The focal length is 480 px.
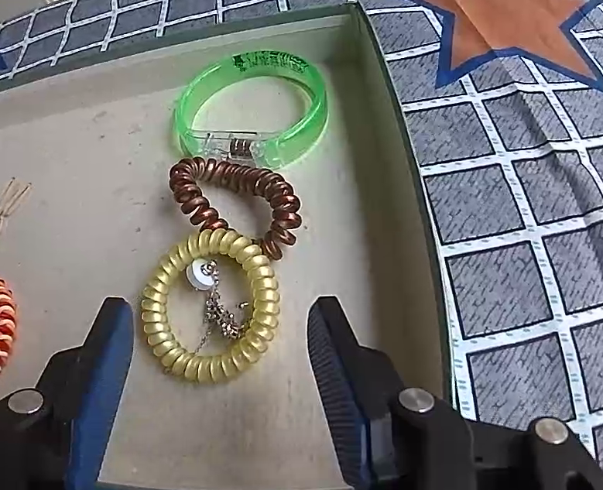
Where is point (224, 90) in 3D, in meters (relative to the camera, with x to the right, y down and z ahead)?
(-0.040, -0.082, 0.244)

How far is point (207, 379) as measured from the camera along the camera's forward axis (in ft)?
0.547

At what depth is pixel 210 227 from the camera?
0.183 m

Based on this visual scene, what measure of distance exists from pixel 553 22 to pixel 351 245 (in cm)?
19.6

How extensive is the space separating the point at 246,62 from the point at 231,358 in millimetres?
156

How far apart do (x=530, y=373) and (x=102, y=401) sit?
143 millimetres

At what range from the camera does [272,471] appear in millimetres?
153

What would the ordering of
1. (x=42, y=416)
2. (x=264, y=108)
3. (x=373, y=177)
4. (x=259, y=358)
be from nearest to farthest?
1. (x=42, y=416)
2. (x=259, y=358)
3. (x=373, y=177)
4. (x=264, y=108)

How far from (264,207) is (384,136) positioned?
0.060 m

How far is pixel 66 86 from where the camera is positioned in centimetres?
24.3

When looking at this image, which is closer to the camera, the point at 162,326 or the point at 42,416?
the point at 42,416

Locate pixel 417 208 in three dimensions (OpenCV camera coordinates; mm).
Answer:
(41, -12, 164)

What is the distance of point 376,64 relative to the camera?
0.658ft

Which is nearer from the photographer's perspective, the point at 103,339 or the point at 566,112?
the point at 103,339

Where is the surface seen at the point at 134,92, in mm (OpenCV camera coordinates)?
(-95, -87, 251)

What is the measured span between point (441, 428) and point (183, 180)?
14.8 cm

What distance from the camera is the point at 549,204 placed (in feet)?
0.609

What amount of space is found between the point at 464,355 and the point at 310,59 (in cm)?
16.6

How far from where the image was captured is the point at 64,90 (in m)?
0.245

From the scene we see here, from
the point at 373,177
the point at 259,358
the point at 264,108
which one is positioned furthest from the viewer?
the point at 264,108

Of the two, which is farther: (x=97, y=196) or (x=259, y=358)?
(x=97, y=196)

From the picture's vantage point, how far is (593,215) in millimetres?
178

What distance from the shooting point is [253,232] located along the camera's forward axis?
198 mm
